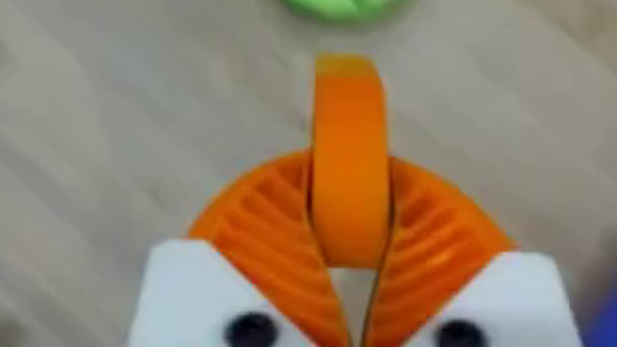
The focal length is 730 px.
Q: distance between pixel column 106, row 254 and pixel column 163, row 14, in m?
0.137 m
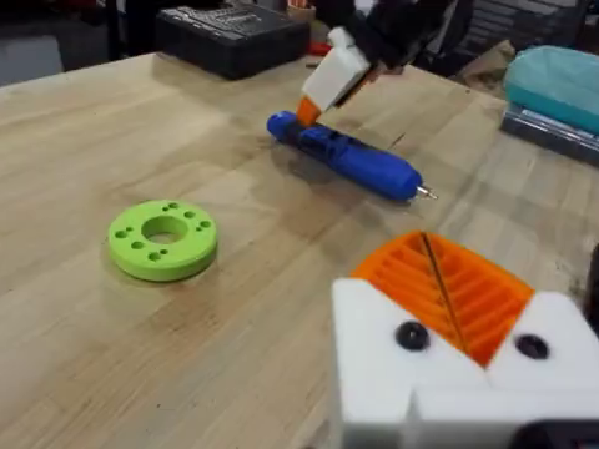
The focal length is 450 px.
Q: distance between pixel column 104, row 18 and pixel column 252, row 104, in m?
3.225 m
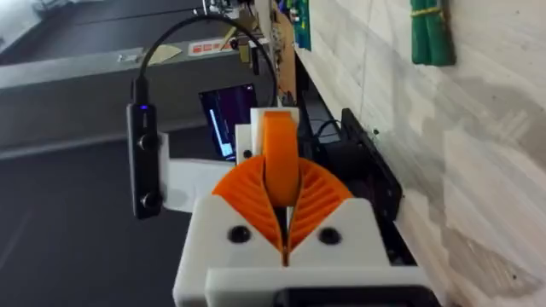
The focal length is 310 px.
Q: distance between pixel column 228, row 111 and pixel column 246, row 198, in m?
2.189 m
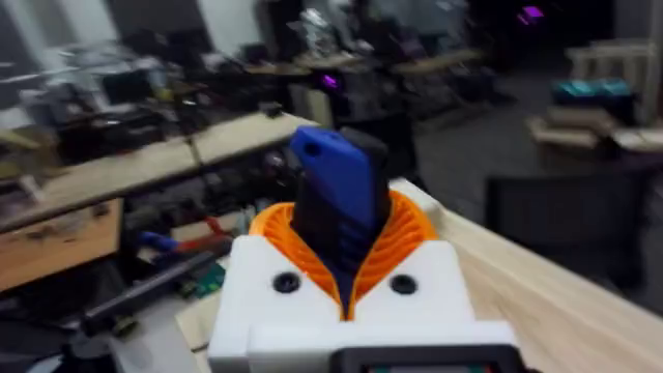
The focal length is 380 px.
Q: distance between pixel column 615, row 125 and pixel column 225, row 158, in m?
2.899 m
